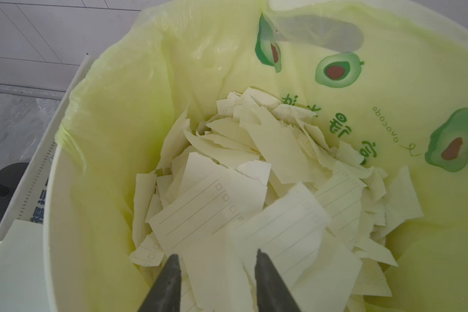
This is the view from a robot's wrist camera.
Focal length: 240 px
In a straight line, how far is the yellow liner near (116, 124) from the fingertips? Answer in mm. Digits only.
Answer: 110
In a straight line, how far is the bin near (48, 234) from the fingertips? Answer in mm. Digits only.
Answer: 79
